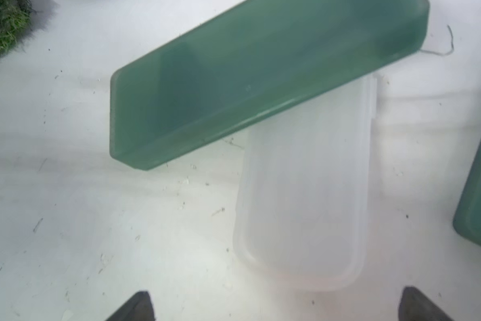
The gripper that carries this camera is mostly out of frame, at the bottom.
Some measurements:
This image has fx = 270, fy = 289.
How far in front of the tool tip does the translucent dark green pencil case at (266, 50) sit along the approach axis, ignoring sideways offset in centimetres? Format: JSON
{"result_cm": 10.1}
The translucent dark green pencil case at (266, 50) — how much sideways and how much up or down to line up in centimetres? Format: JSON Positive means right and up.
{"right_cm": -0.4, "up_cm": 6.6}
